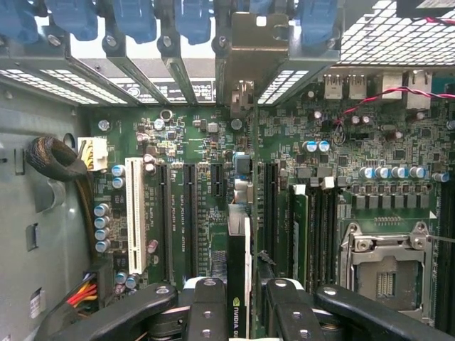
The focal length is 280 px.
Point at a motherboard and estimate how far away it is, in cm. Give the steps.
Position in the image: (340, 186)
Edge pixels: (93, 178), (440, 207)
Size in pixels = √((440 − 93)² + (207 − 178)²) = 348 px
Physical size ≈ 27.6 cm
Depth = focal length × physical size ÷ size in pixels = 280 × 27.6 ÷ 348 = 22.2 cm
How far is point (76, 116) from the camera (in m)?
0.201
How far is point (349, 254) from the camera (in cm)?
22.0
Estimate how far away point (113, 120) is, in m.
0.210
